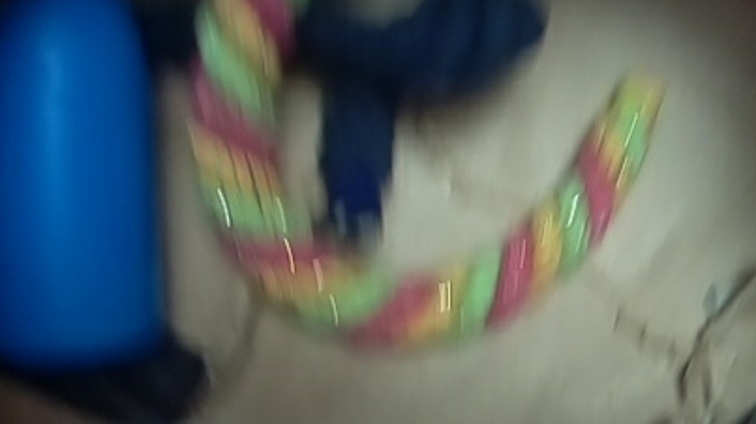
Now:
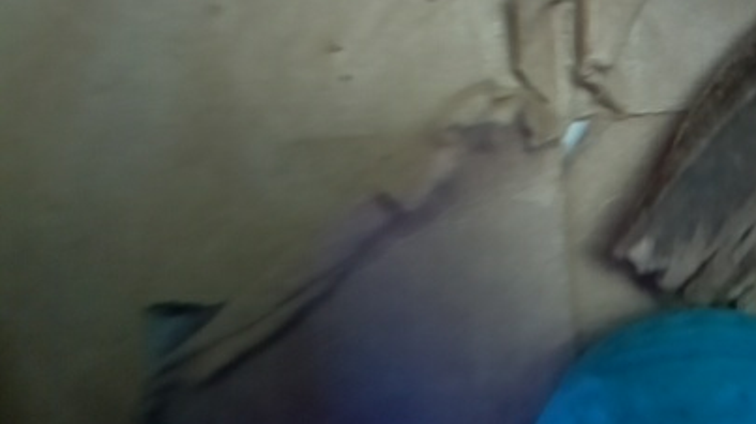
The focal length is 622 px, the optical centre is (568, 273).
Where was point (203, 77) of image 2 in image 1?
[551, 422]
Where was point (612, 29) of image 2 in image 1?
[711, 392]
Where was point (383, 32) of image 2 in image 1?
[620, 400]
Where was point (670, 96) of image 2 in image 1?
[737, 416]
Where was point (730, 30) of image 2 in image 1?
out of view
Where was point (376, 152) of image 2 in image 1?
out of view
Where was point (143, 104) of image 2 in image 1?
out of view
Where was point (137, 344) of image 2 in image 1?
out of view
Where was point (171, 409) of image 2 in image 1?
out of view
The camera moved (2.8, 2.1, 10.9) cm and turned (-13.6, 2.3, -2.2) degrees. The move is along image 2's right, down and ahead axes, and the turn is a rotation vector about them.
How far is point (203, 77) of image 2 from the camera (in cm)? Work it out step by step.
In image 1: (551, 422)
Lens distortion: too large to triangulate
Estimated depth ≈ 6.7 cm
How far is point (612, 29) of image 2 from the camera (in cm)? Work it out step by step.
In image 1: (711, 392)
Lens distortion: small
Without the rotation = (711, 392) rotated by (13.6, -2.3, 2.2) degrees = (681, 247)
Parallax in y = 247 - 29 = 218 px
Pixels from centre = 247 - 273 = -26 px
Depth = (focal length * move down - pixels from centre * move ahead) / parallax = (622 * 2.1 - (-26) * 10.9) / 218 = (1306.2 - (-283.4)) / 218 = 1589.6 / 218 = 7.3 cm
